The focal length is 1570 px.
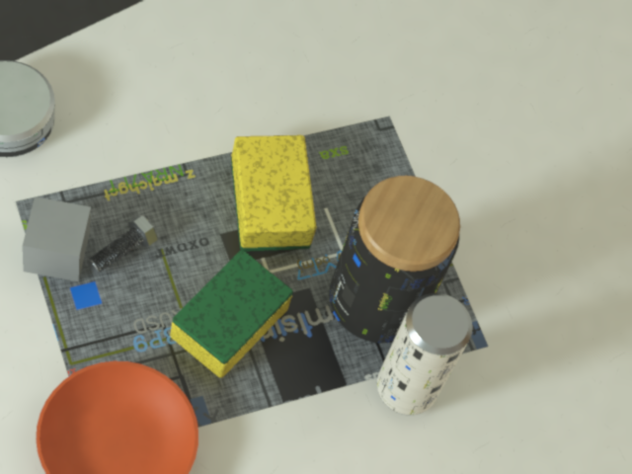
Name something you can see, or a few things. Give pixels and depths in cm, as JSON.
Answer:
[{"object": "block", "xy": [56, 239], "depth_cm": 130.3}, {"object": "jar", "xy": [393, 256], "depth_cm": 122.4}]

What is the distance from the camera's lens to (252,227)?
1347mm

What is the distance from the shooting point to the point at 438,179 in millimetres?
1442

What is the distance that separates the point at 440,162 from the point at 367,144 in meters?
0.07

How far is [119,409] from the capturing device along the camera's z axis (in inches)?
50.67

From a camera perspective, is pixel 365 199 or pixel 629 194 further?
pixel 629 194

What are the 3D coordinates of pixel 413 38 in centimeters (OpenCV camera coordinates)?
(9.4, -19.2, 151.4)

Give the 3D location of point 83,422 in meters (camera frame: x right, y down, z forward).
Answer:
(-0.189, 0.151, 1.277)

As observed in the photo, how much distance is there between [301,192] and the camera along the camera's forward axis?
137.0cm

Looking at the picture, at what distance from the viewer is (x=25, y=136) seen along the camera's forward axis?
1.36 meters

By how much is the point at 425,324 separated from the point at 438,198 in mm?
106

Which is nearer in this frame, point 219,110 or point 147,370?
point 147,370

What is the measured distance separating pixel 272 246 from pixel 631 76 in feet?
1.36

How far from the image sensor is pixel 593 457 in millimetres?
1333

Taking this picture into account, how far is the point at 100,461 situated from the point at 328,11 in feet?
1.66

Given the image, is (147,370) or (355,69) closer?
(147,370)

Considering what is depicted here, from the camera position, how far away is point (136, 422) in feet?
4.21

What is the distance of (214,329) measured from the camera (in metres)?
1.30
